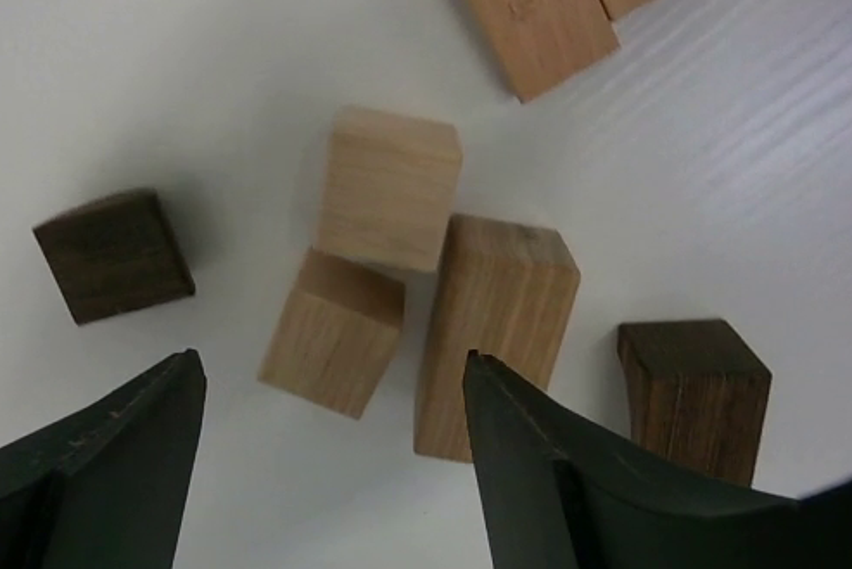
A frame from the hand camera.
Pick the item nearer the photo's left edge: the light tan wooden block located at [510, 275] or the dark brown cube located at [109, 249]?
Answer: The dark brown cube.
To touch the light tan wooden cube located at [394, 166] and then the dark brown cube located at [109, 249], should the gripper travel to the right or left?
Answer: Left.
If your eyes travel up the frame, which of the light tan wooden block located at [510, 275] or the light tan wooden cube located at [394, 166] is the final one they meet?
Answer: The light tan wooden cube.
